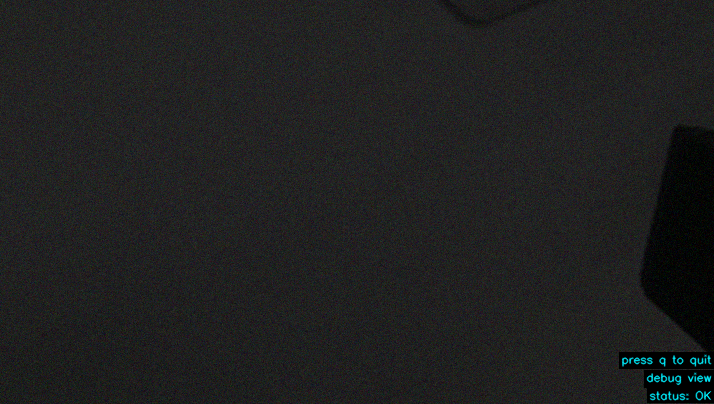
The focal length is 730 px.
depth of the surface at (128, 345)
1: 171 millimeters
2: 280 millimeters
1
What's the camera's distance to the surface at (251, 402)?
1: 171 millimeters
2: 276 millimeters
1
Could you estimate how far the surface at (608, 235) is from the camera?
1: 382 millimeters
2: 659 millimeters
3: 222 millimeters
3
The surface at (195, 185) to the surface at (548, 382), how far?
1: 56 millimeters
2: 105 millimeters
2
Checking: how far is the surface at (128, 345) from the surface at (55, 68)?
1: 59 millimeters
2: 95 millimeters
2
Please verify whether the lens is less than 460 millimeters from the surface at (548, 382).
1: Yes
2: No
1
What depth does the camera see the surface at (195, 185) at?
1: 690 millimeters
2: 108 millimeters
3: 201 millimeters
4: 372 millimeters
3
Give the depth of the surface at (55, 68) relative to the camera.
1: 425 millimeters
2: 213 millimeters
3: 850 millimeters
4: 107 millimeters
2
